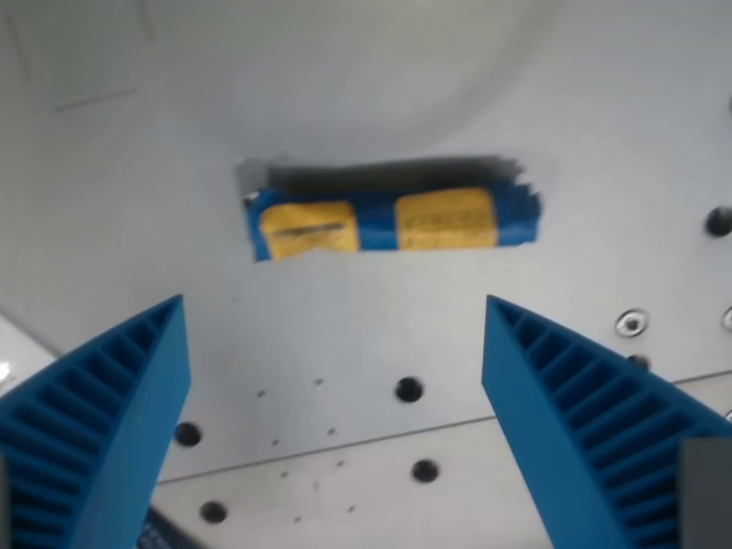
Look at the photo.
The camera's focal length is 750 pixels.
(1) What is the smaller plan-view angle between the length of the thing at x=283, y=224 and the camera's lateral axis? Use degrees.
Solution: 4 deg
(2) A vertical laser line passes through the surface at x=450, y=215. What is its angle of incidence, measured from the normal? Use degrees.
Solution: 29 deg
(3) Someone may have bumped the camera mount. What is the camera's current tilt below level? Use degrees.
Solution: 68 deg
